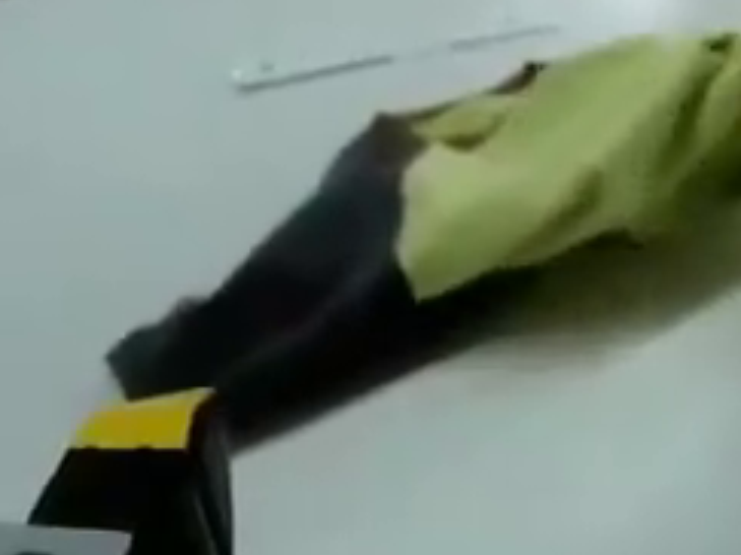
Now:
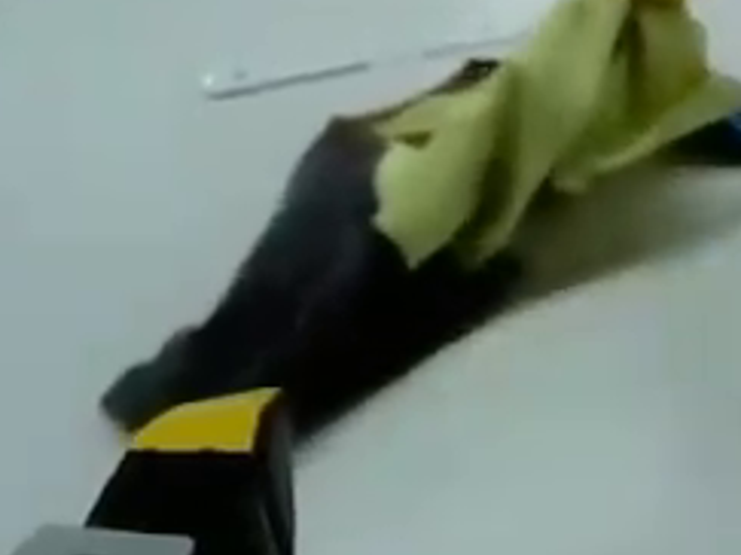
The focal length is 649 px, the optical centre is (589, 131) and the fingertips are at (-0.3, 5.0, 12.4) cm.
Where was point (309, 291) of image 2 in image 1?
[332, 275]
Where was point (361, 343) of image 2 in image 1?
[377, 326]
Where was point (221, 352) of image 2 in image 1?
[223, 331]
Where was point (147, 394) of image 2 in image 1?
[146, 364]
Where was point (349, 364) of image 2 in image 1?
[366, 351]
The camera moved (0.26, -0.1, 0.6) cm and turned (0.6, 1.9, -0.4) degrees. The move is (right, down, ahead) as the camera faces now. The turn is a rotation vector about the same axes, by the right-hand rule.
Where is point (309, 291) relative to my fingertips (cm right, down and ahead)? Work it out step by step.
In image 1: (332, 275)
Lens distortion: too large to triangulate
Depth ≈ 22.2 cm
Right of the camera ≈ -10.5 cm
Down from the camera ≈ 6.0 cm
From the fingertips = (right, down, depth) - fingertips = (-10.5, 6.0, 22.2) - (-0.3, 5.0, 12.4) = (-10.2, 1.0, 9.8) cm
Would the fingertips close on that exact spot? no
